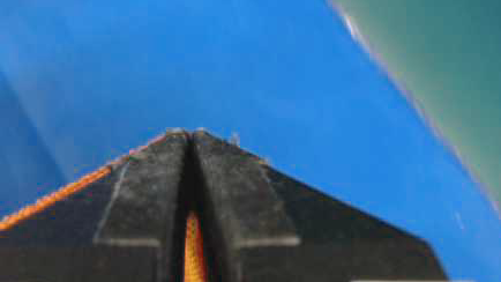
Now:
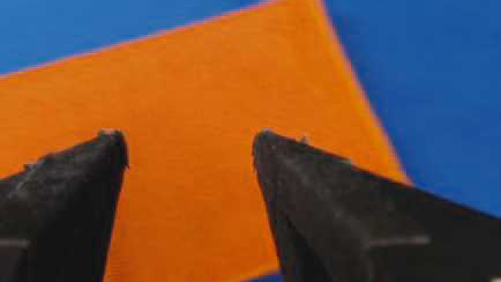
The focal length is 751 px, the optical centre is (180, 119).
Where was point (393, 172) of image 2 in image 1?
hidden
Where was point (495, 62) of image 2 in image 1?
[219, 69]
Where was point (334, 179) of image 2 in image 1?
on the gripper
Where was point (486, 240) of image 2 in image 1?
on the gripper
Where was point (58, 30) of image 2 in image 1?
out of view
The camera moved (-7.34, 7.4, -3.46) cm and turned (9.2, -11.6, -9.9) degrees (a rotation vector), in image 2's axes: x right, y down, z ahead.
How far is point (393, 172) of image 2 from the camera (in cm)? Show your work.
In image 1: hidden, so can't triangulate
Depth ≈ 35.7 cm
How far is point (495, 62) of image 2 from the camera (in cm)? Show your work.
In image 1: (219, 69)
Lens distortion: small
With the camera's turn undone = (219, 69) rotated by (-9.2, 11.6, 9.9) degrees = (373, 211)
Disparity in y = 211 - 62 = 149 px
Pixels from centre = 211 - 119 = 92 px
Depth = (focal length * move down - pixels from centre * move ahead) / disparity = (751 * 7.4 - 92 * (-3.46)) / 149 = (5557.4 - (-318.32)) / 149 = 5875.72 / 149 = 39.4 cm
